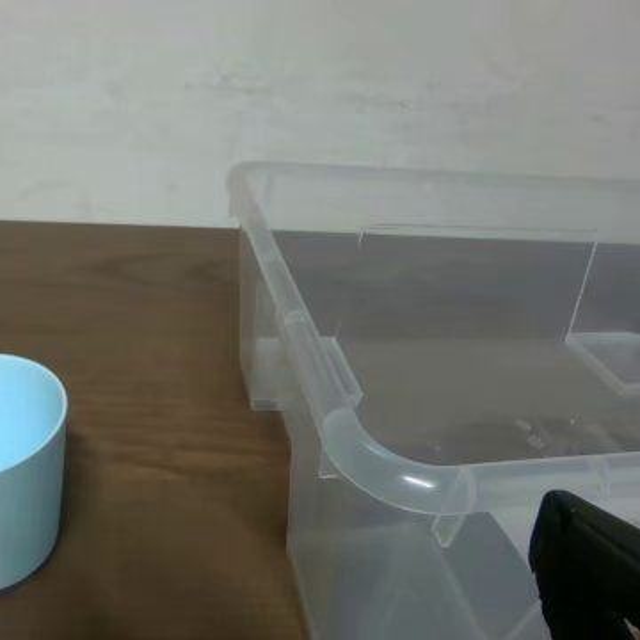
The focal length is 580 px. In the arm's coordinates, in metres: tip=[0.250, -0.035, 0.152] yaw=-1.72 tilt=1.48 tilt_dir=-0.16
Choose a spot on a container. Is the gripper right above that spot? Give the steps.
Container: pixel (484, 365)
Going straight down, the gripper lands: below the image
Offset right in the image: about 0.199 m
Offset up in the image: about 0.292 m
Image right, in the arm's axes = (cos(yaw), sin(yaw)) = (cos(-1.72), sin(-1.72)) = (-0.149, -0.989)
Image up, in the arm's axes = (-sin(yaw), cos(yaw)) = (0.989, -0.149)
Move = offset right * image right + offset up * image up = 0.199 * (-0.149, -0.989) + 0.292 * (0.989, -0.149) = (0.259, -0.240) m
New position = tip + move = (0.250, -0.035) + (0.259, -0.240) = (0.509, -0.275) m
Distance to move = sqrt(0.259^2 + (-0.240)^2) = 0.353 m
Lined up (within 0.02 m)? 0.353 >= 0.02, so no
